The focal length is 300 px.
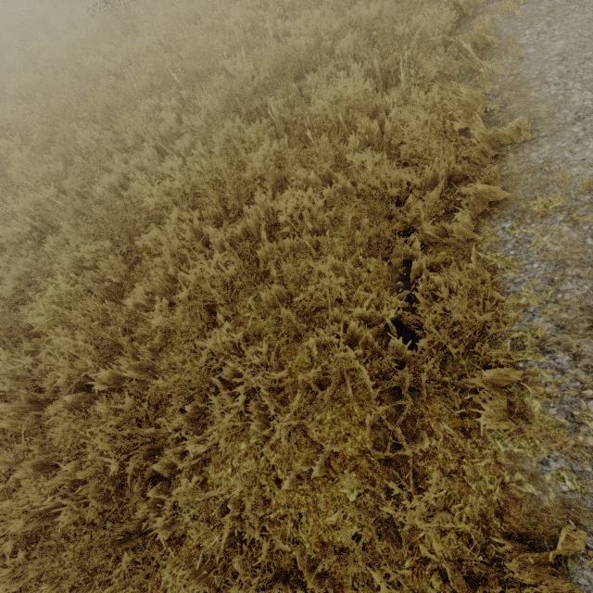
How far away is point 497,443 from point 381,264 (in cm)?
185

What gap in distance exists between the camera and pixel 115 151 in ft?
16.8

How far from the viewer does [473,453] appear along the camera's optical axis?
2.25 m

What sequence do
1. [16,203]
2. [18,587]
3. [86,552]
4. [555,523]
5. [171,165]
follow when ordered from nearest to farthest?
[555,523] < [86,552] < [18,587] < [171,165] < [16,203]

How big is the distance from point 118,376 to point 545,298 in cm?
405

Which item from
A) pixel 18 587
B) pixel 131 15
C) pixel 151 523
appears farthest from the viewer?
pixel 131 15

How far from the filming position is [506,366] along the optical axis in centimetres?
232

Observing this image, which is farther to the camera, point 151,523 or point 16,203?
point 16,203

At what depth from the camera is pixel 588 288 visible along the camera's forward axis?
2172 millimetres

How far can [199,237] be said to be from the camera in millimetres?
3914

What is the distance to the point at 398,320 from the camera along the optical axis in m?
2.91

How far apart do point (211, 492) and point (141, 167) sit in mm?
4767

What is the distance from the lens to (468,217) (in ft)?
9.54

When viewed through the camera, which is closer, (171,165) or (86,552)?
(86,552)

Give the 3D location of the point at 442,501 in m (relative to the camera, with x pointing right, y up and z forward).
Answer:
(1.09, -1.53, 2.21)

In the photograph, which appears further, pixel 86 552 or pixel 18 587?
pixel 18 587

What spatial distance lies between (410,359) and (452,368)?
377 mm

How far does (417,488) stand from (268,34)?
7374 mm

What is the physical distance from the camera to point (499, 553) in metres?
1.96

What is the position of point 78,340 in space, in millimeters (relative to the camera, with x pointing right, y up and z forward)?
(-2221, -448, 3018)

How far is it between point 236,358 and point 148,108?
525cm

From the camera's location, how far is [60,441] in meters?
2.85

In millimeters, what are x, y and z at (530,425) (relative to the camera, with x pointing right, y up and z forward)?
(1655, -914, 2098)
